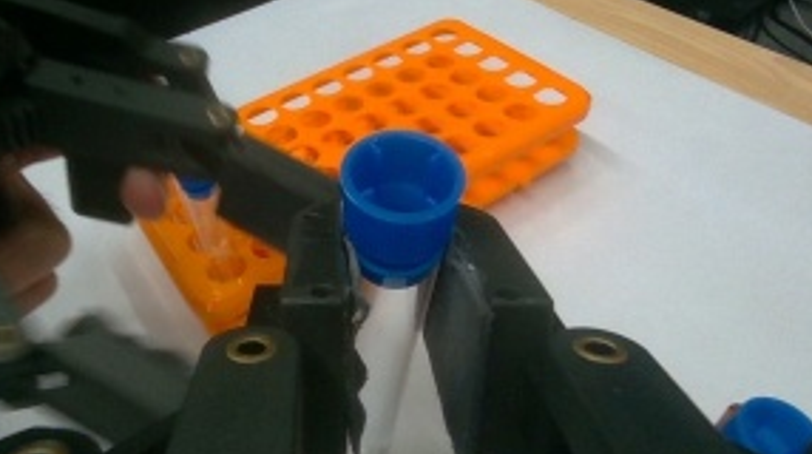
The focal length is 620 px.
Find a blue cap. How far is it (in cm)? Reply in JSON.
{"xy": [401, 171], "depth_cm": 7.3}
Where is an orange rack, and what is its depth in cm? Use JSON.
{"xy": [444, 83], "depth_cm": 35.9}
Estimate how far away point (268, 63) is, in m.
0.486
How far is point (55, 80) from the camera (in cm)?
14.3
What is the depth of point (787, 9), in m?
1.615
